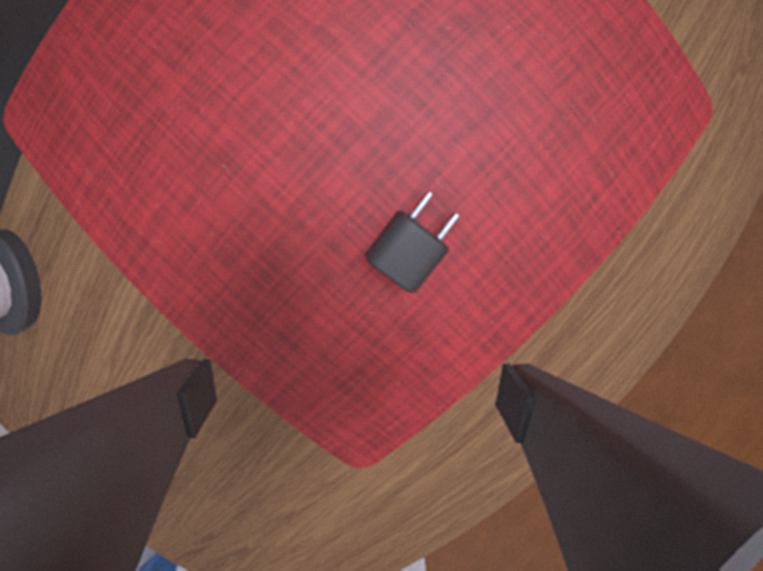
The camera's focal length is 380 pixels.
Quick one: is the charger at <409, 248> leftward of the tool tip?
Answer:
No
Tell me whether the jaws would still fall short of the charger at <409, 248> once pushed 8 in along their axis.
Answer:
No
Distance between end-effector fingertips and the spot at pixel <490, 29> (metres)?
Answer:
0.211 m
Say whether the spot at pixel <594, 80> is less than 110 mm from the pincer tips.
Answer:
No
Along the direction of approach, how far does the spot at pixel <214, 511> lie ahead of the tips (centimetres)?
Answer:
13.4 cm
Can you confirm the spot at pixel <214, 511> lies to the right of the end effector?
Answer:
No
